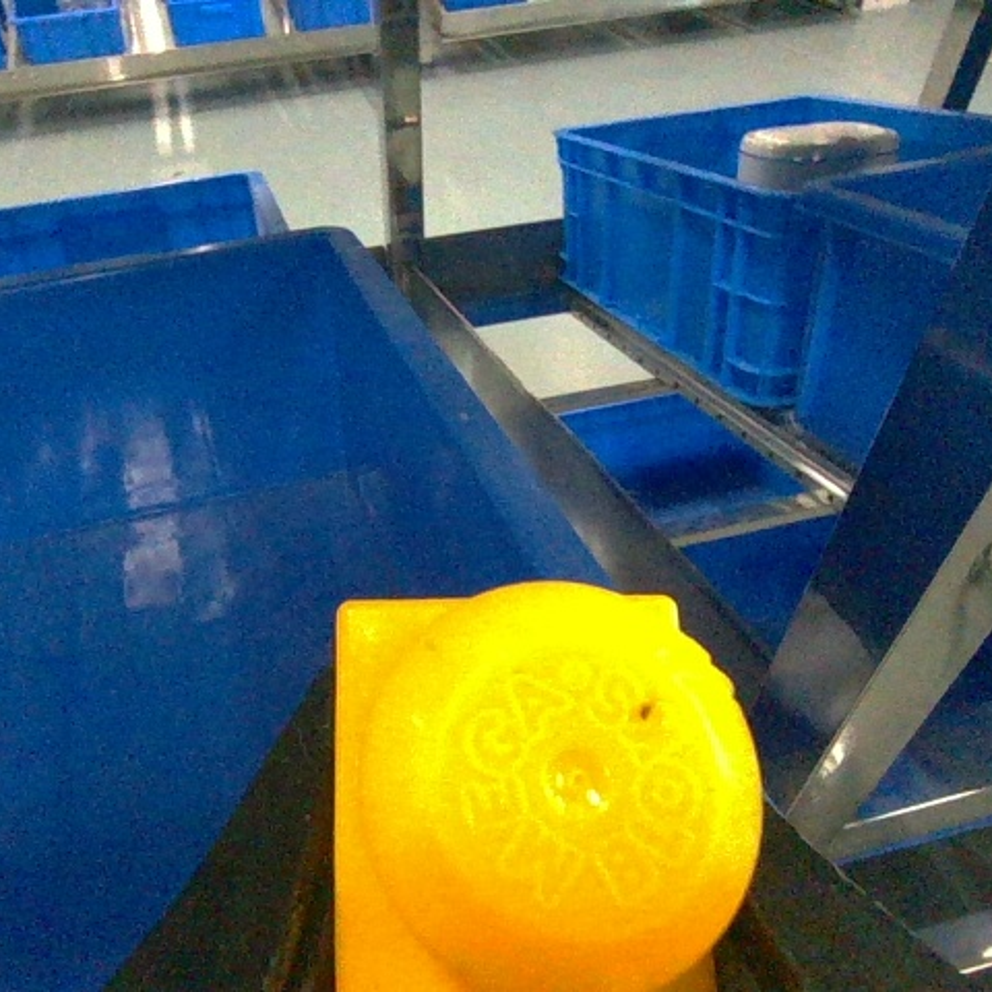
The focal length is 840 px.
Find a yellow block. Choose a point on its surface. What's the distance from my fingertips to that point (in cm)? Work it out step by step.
Where the fingertips would meet: at (471, 704), depth ~ 10.0 cm
Yellow block: at (548, 780), depth ~ 5.9 cm
Forward = object depth - fingertip depth = 5.9 - 10.0 = -4.1 cm
Right of the fingertips ~ 0.2 cm
Down from the fingertips ~ -0.4 cm
Total distance = sqrt(forward**2 + right**2 + down**2) = sqrt((-4.1)**2 + 0.2**2 + (-0.4)**2) = 4.1 cm
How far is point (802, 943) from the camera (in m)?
0.06
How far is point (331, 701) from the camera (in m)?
0.08
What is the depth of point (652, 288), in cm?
78.7
